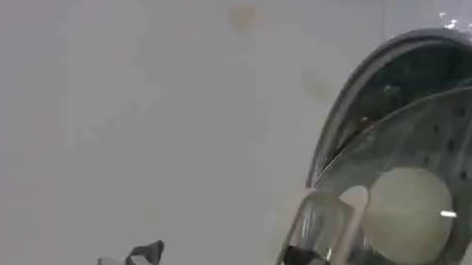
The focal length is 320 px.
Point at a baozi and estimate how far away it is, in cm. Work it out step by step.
Position in the image: (408, 214)
Opposite edges: (397, 263), (419, 168)
Size in pixels = sqrt((419 - 397)^2 + (263 - 168)^2) = 98 px
Real size: about 7.6 cm
Distance from the camera = focal length * real size / size in pixels = 320 * 7.6 / 98 = 24.8 cm
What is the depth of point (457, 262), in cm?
21.6
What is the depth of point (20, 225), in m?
0.580
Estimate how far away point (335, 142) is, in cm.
30.6
